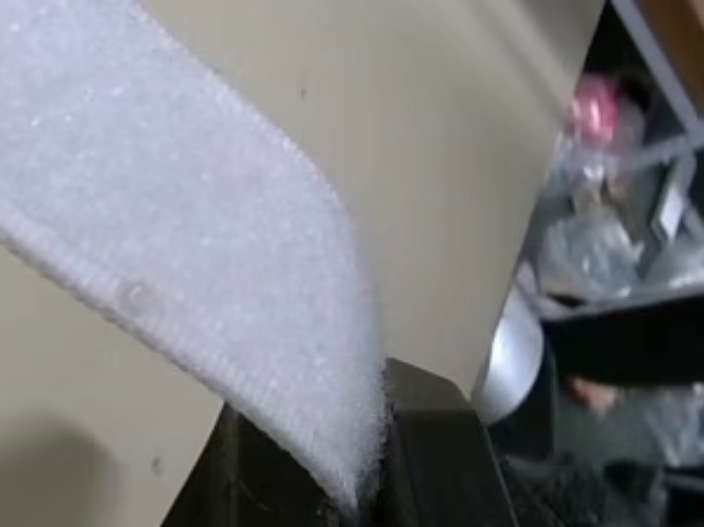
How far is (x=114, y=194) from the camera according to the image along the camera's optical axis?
0.196ft

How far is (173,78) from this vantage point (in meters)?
0.068

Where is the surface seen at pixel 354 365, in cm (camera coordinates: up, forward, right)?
(-0.8, 7.2, 0.0)

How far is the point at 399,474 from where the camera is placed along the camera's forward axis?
6.8cm

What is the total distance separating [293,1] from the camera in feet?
0.557

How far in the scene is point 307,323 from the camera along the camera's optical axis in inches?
2.69

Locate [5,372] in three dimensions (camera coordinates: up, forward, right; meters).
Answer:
(-0.014, 0.113, -0.044)

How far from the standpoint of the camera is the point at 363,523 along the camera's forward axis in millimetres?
70

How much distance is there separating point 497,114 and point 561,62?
3.6cm

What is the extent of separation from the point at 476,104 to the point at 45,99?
154 millimetres

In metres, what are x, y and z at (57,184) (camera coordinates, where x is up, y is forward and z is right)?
(0.005, 0.057, -0.019)

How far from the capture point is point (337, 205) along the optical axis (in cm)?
7.7

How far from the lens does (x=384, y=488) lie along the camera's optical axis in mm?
69

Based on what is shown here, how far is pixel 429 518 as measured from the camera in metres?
0.065

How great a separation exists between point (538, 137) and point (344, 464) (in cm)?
16.2
